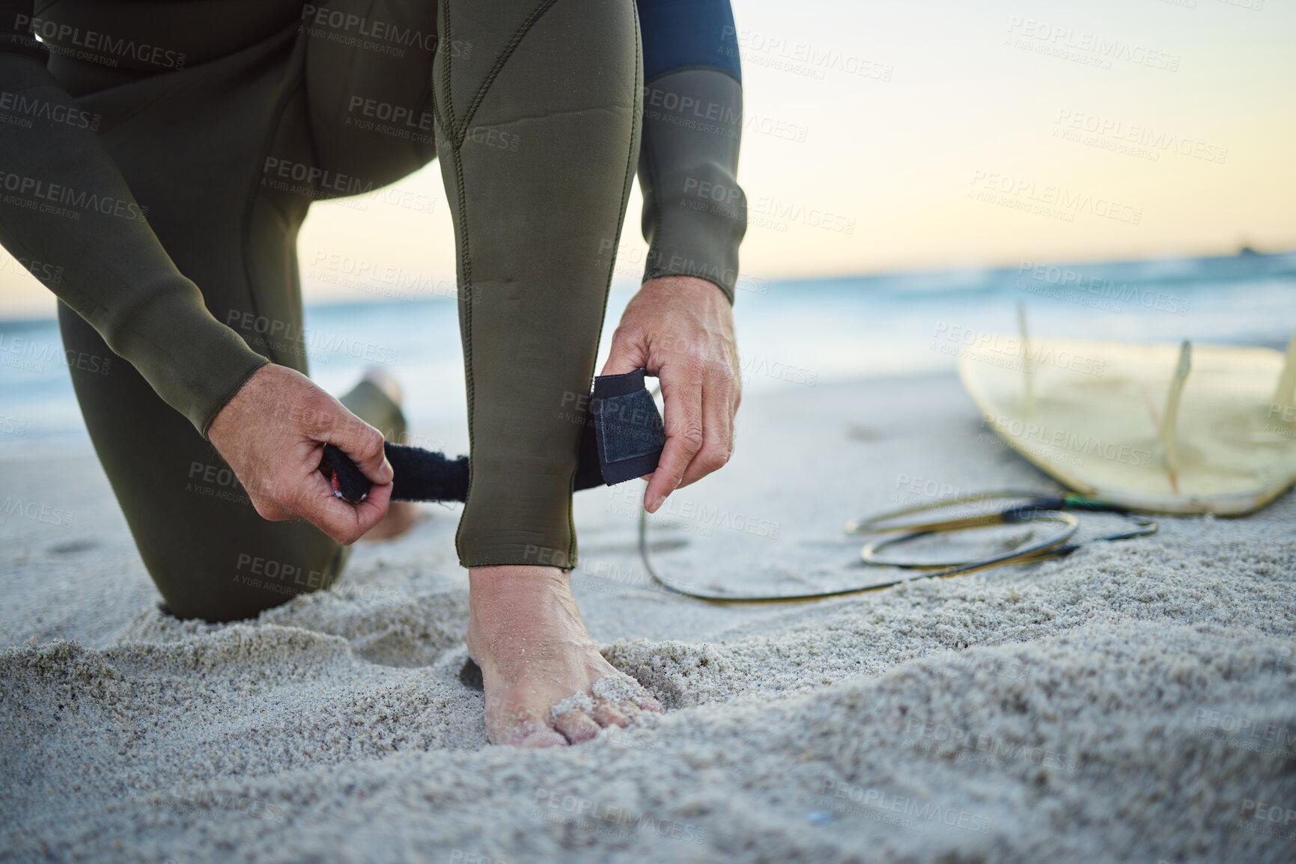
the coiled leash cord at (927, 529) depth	73.4 centimetres
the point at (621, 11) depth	44.7 centimetres
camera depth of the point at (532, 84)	42.5 centimetres
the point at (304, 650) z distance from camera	51.1 centimetres
